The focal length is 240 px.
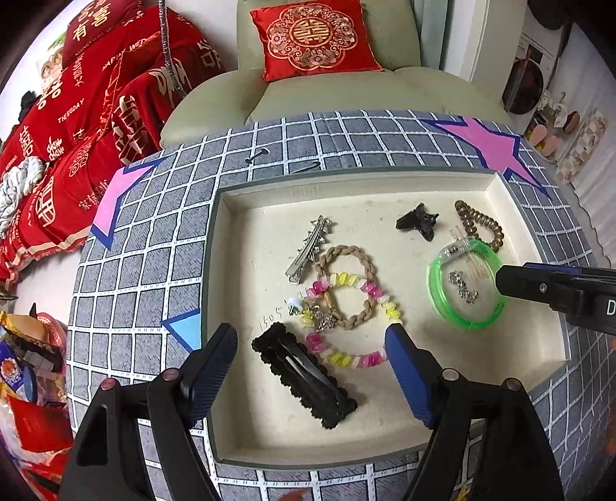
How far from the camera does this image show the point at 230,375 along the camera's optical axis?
149 mm

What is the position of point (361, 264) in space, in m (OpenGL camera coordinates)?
(0.039, -0.001, -0.179)

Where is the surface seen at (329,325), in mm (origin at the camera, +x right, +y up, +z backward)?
(13, -42, -160)

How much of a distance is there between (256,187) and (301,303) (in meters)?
0.104

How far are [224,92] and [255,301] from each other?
62.2cm

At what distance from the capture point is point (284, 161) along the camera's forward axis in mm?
244

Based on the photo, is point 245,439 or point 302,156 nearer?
point 245,439

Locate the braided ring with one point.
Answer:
(347,287)

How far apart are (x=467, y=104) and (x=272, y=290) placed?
26.73 inches

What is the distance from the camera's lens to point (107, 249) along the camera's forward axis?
213 mm

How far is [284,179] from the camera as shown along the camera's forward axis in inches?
7.41

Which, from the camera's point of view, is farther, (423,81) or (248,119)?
(423,81)

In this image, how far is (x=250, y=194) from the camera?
198 millimetres

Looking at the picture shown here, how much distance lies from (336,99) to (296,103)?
101mm

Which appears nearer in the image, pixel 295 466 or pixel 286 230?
pixel 295 466

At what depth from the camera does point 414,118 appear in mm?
280

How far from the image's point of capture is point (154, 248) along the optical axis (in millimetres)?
206

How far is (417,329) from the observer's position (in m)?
0.156
